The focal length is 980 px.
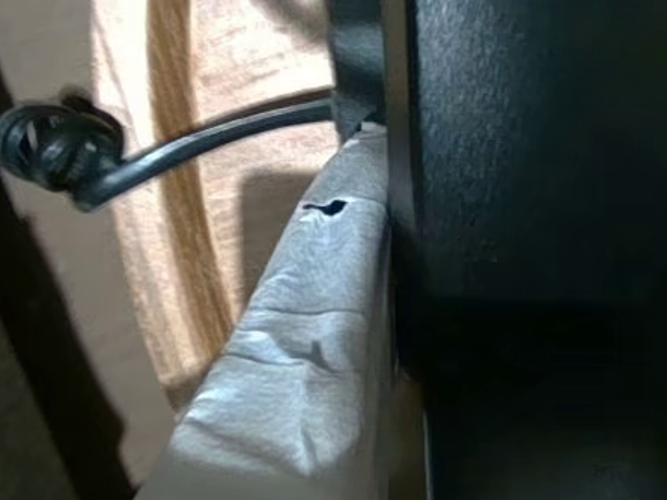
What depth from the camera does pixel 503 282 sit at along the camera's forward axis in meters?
0.110

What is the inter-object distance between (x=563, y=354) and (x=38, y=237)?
815 millimetres

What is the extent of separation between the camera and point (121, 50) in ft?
0.615

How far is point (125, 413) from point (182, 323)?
2.418ft

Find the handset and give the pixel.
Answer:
[565,35]

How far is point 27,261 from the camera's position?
2.884 feet

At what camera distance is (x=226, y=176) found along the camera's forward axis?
197 mm

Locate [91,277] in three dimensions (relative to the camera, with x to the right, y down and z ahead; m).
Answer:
(-0.206, 0.024, 0.881)

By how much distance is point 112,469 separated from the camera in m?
0.935

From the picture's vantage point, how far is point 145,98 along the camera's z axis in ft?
0.618

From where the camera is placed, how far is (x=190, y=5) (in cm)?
18.7

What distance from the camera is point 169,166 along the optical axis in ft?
0.628

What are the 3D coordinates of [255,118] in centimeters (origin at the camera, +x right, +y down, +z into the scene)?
(-1.4, -2.5, 18.9)
